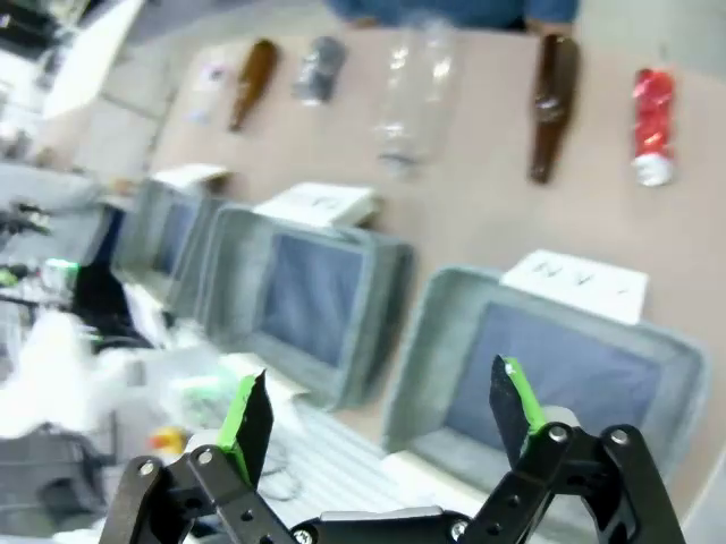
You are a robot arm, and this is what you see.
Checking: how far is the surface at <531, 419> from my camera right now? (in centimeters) It's 10.5 cm away.
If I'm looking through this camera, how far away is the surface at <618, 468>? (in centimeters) The surface at <618, 468> sits about 7.7 cm away.
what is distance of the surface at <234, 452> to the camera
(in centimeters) The camera is 10.6 cm from the surface at <234, 452>.
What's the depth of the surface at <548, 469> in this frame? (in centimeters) It's about 8.1 cm away.
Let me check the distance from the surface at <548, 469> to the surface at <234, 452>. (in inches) Straight line: 3.2 in.
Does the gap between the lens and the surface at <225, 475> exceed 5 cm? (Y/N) Y
